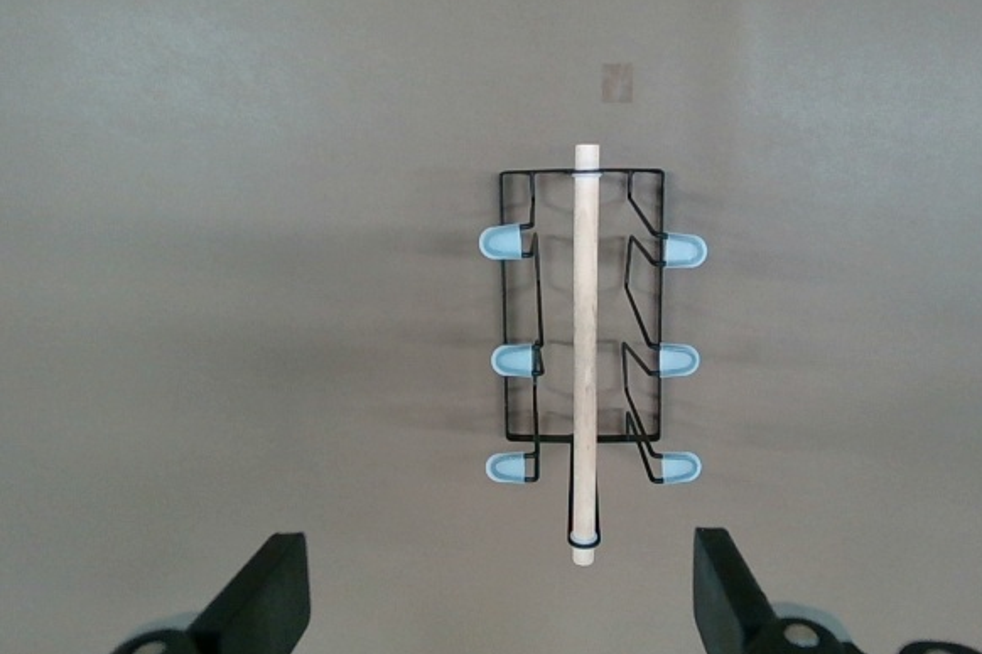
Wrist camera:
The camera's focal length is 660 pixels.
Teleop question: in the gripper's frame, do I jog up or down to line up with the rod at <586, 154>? Up.
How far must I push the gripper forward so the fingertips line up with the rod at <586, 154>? 8.1in.
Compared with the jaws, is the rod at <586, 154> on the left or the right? Right.
